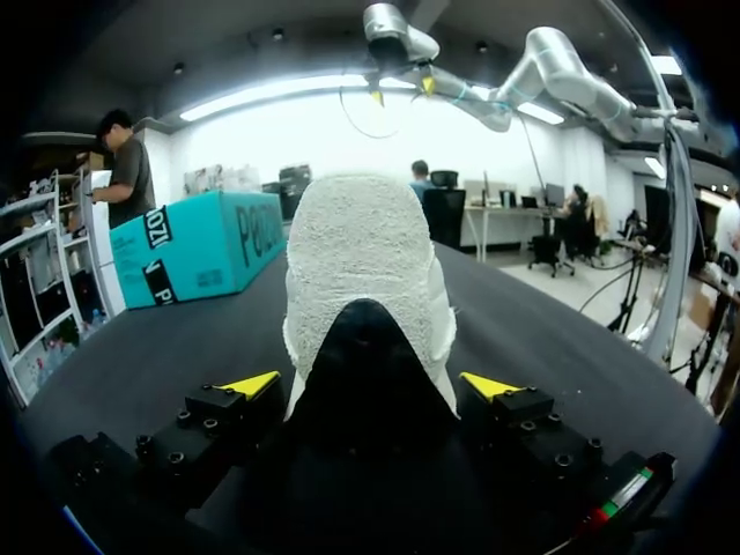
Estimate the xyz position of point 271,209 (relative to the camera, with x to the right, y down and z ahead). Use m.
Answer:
(-0.248, -0.185, 0.555)

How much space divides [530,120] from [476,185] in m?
1.923

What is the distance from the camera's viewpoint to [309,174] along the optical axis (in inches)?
99.60

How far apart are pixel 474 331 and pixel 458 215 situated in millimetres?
2157

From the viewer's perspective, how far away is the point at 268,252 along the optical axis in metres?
0.508

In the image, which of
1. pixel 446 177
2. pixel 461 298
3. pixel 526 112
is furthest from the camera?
pixel 526 112

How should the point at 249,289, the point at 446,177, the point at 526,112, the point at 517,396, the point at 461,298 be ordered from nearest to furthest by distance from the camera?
the point at 517,396, the point at 461,298, the point at 249,289, the point at 446,177, the point at 526,112

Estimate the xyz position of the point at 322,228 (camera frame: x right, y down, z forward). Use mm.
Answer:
(-16, -18, 77)

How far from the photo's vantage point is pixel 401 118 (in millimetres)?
2766

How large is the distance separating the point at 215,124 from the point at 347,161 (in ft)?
6.819

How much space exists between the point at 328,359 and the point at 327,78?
3.196m

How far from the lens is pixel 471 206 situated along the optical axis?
288.6 cm

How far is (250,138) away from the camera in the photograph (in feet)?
8.394

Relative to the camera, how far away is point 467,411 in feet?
0.277

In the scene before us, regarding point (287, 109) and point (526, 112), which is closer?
point (287, 109)

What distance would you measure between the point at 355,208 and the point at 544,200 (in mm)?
4667

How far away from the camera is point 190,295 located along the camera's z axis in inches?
12.28

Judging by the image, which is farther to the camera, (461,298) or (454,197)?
(454,197)

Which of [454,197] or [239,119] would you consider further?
[239,119]

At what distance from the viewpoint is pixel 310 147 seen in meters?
2.734

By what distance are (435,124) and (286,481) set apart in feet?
12.275

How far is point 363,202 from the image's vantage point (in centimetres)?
7.3

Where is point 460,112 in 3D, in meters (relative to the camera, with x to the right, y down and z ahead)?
(1.343, -2.550, 2.801)
